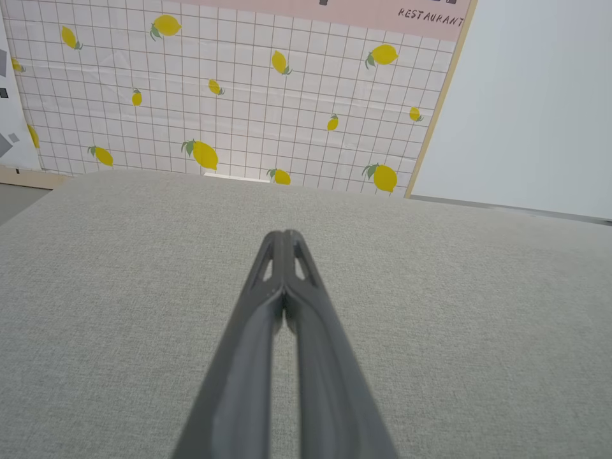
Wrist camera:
Using depth, how far is the point at (16, 249) from the point at (553, 23), in cm?
143.4 cm
which one is more distant the point at (16, 249) or the point at (144, 145)
The point at (144, 145)
How far away does the point at (18, 209) sit from the point where this was shot, in cm?
91.2 cm
Identify whichever of the point at (502, 383) and the point at (347, 187) lies farther from the camera.
The point at (347, 187)
camera to the point at (500, 114) distance pls
Measure in cm.
113.4 cm
